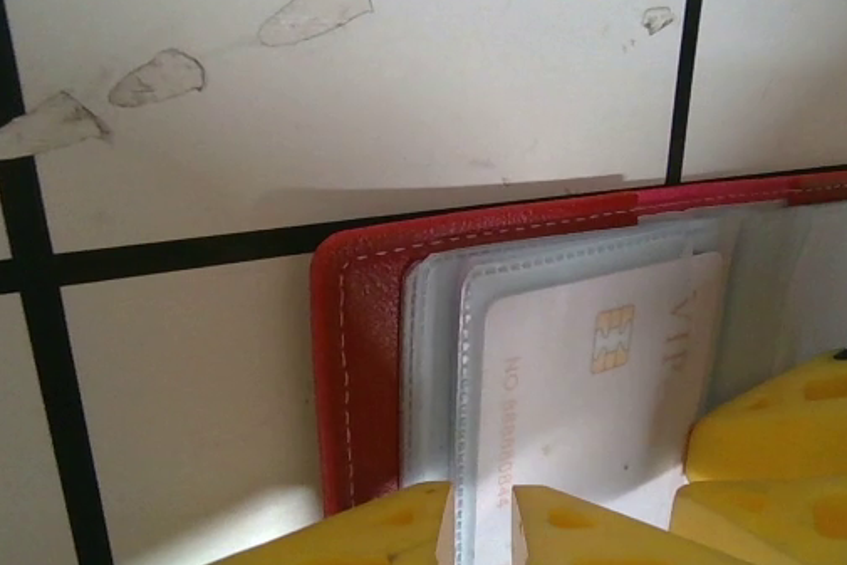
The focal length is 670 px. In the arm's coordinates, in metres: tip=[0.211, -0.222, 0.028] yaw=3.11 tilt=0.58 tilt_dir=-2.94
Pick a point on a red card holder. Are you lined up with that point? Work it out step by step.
Red card holder: at (359, 269)
Going straight down, the gripper lands at: (451, 482)
Error right in the image ≈ -0.011 m
Error up in the image ≈ 0.035 m
Image right, in the arm's axes = (cos(yaw), sin(yaw)) = (cos(3.11), sin(3.11)) = (-1.000, 0.032)
Image up, in the arm's axes = (-sin(yaw), cos(yaw)) = (-0.032, -1.000)
Move = error right · image right + error up · image up = -0.011 · (-1.000, 0.032) + 0.035 · (-0.032, -1.000) = (0.010, -0.035) m
New position = tip + move = (0.211, -0.222) + (0.010, -0.035) = (0.221, -0.257) m
Distance to move = √(0.010² + (-0.035)²) = 0.036 m
Lined up (within 0.02 m)? 0.036 ≥ 0.02, so no
